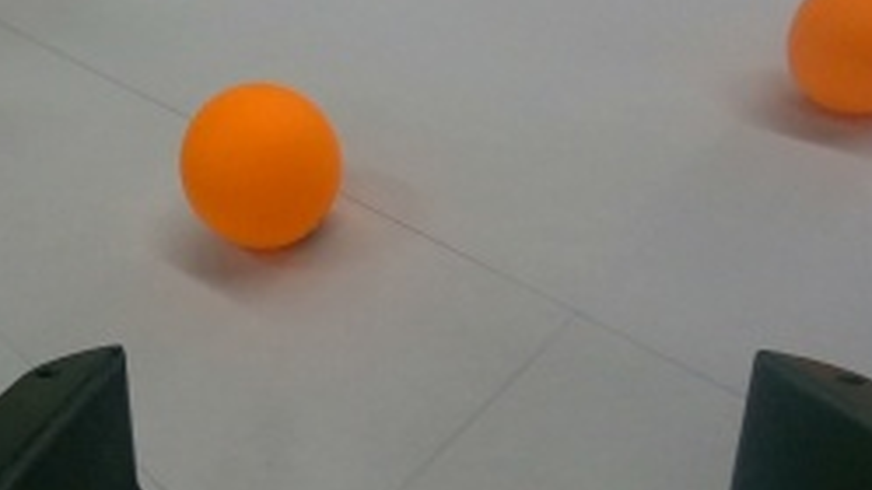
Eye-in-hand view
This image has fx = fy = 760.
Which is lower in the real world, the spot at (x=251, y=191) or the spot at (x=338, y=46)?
It's the spot at (x=338, y=46).

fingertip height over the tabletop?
I'd estimate 1.6 in.

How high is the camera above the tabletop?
The camera is at 5.1 in.

